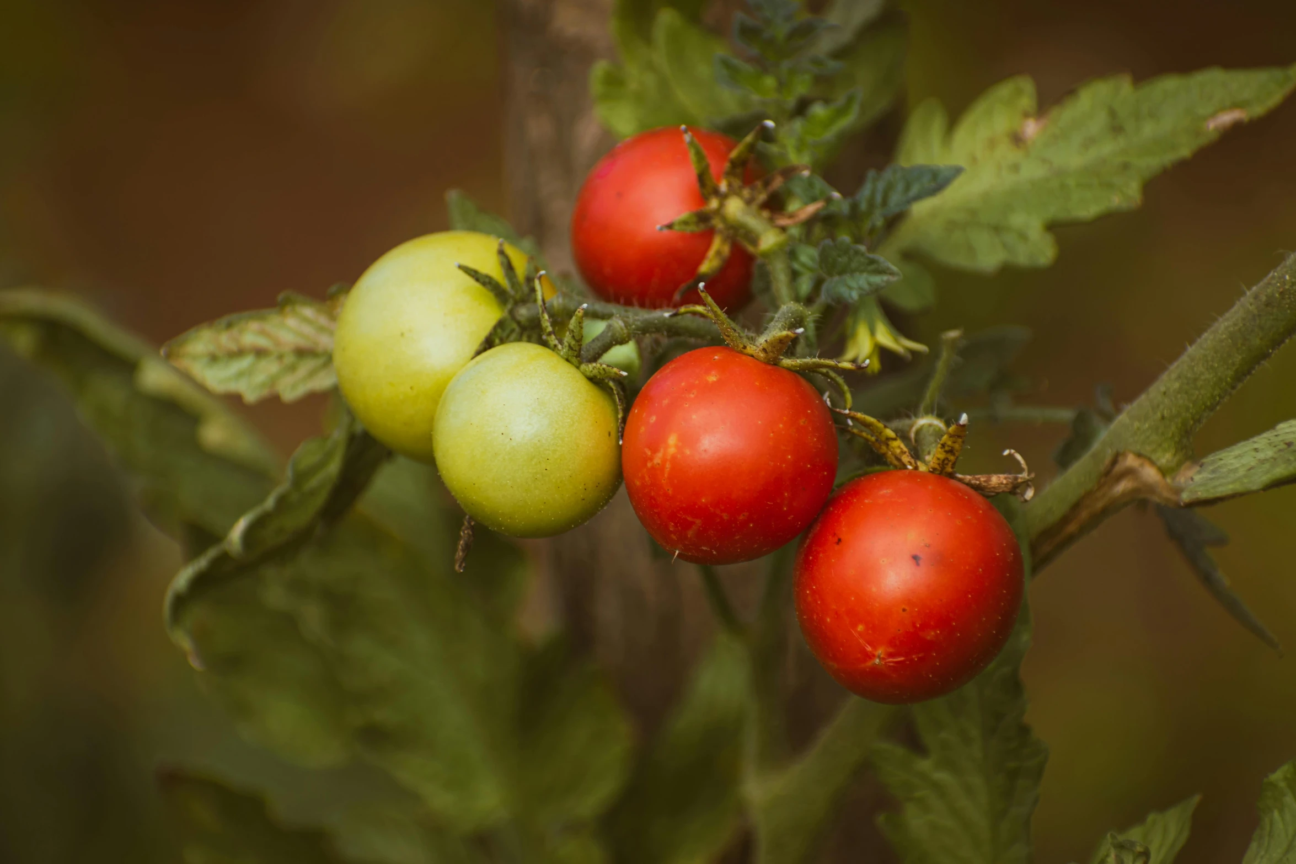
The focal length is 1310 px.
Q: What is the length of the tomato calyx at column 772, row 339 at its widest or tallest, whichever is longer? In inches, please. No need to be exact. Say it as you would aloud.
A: One inch.
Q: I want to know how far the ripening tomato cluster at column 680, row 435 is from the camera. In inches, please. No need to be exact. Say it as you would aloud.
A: Six inches.
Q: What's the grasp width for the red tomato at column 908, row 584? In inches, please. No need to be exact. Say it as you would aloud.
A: One inch.
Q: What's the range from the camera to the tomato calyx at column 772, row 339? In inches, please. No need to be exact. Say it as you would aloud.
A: Six inches.
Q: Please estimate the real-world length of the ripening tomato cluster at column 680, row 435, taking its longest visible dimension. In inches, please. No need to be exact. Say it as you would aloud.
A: Four inches.
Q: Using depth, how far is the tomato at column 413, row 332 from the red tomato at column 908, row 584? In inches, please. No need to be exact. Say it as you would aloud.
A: Three inches.
